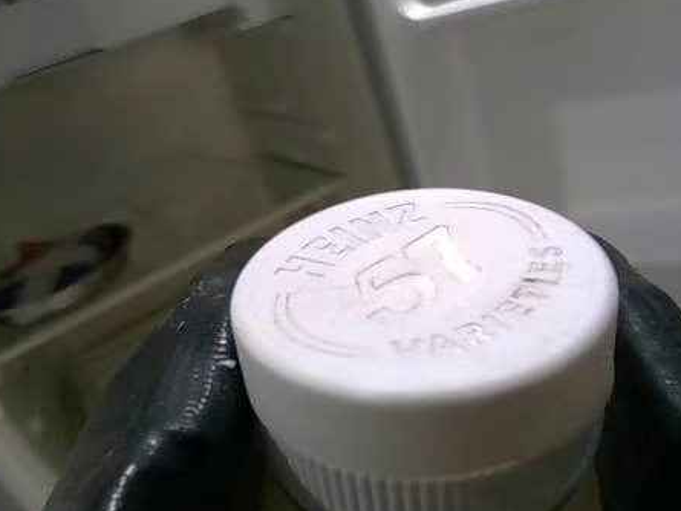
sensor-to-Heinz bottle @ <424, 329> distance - 59 mm.
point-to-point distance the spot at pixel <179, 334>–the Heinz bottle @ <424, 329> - 27 mm.
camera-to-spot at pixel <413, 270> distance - 66 mm.
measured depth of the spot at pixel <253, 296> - 66 mm.
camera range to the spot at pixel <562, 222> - 75 mm.
